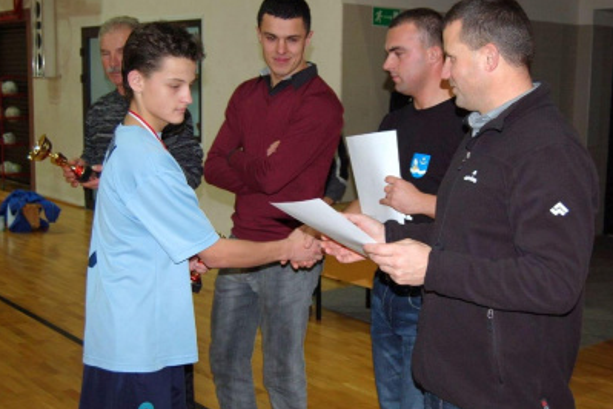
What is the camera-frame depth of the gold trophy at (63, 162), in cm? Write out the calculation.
Edge pixels: (40, 136), (98, 177)
True size parallel to the image plane ≈ 28.0 cm
Size in pixels = √((98 − 40)² + (177 − 136)²) = 71 px
Focal length ≈ 770 px
Depth = focal length × true size / size in pixels = 770 × 28.0 / 71 = 303.7 cm
